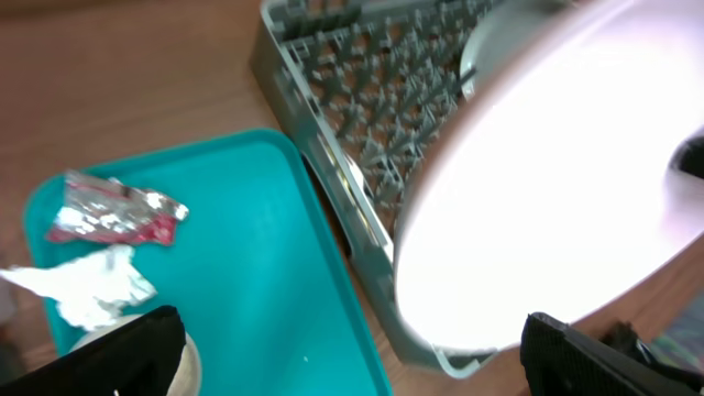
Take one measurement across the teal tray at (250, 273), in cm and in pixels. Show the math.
True size ≈ 24.6 cm
Edges: (125, 312), (339, 254)
Apparent size = √((339 - 125)² + (312 - 254)²) = 222 px
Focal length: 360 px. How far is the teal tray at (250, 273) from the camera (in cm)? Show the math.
Depth = focal length × true size / apparent size = 360 × 24.6 / 222 = 39.9 cm
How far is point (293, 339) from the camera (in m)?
0.43
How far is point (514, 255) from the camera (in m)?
0.18
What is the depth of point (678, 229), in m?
0.20
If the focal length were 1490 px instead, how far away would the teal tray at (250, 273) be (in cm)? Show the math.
Depth = focal length × true size / apparent size = 1490 × 24.6 / 222 = 165.1 cm
